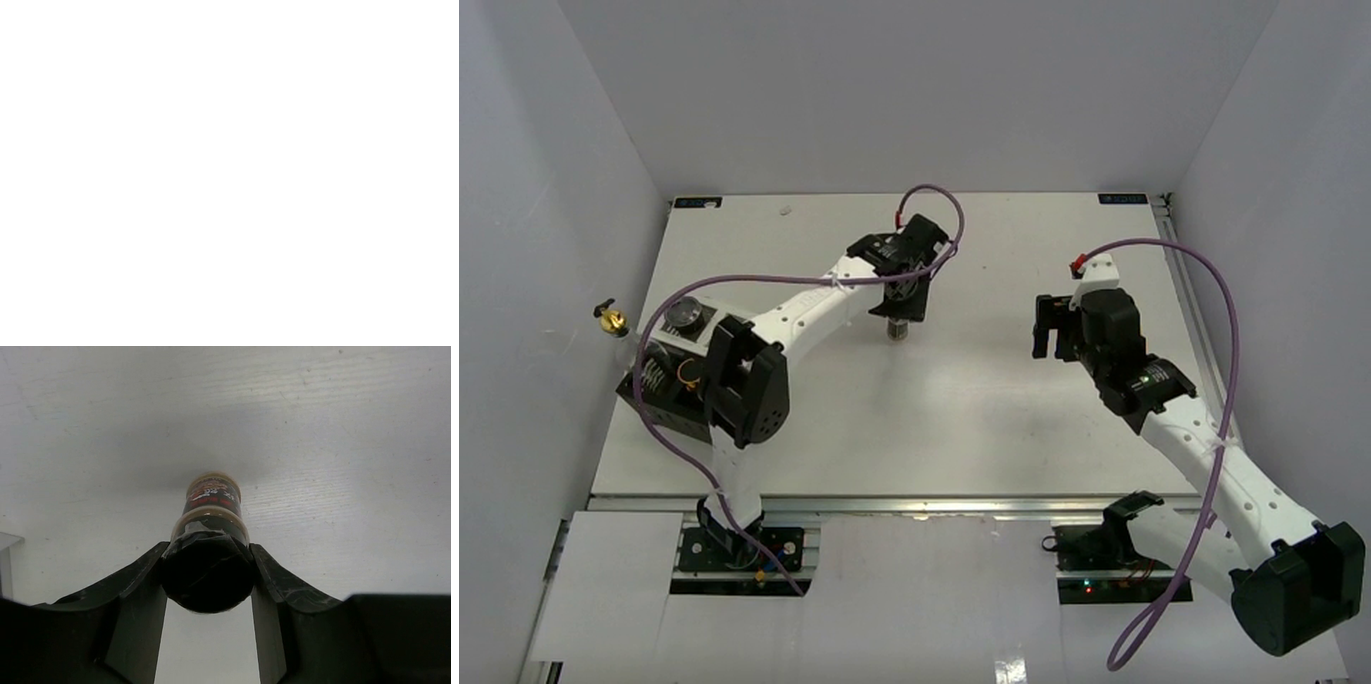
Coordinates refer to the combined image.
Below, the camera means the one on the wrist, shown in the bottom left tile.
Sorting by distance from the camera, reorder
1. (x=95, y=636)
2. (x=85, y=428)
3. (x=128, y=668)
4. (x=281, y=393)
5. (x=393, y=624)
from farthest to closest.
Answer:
(x=85, y=428) → (x=281, y=393) → (x=128, y=668) → (x=95, y=636) → (x=393, y=624)

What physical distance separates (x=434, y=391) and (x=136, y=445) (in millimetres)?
239

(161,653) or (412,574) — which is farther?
(161,653)

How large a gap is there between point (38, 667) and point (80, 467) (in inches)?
9.26

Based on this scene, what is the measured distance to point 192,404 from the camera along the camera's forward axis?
0.224 metres

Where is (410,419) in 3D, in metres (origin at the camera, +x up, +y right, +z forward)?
(0.077, 0.149, 0.214)

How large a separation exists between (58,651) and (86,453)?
0.227m

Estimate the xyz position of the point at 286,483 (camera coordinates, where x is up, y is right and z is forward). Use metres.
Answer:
(0.030, 0.057, 0.240)

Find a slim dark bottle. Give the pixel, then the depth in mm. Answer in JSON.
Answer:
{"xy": [213, 497], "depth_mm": 169}

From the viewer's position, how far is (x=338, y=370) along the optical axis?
206mm

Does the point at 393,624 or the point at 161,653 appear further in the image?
the point at 161,653

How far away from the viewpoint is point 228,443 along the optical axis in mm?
232

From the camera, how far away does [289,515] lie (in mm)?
250

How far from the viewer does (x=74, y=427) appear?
239 millimetres

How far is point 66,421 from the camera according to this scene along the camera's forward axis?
237 mm

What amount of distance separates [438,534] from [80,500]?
0.331 m

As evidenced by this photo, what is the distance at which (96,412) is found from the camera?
0.762 feet

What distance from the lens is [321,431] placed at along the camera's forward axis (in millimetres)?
223
